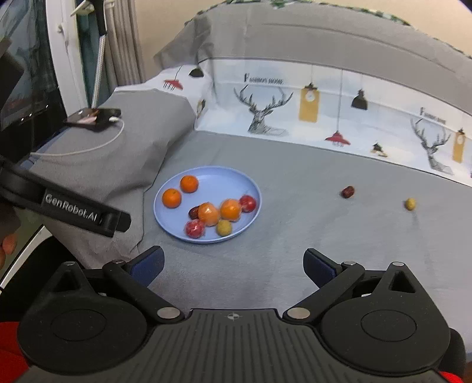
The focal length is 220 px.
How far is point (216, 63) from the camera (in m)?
0.635
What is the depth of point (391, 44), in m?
0.429
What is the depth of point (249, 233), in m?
0.364
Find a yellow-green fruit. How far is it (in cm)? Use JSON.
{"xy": [223, 226], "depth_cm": 35.0}
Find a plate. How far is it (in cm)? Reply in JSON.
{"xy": [218, 182], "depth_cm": 45.2}
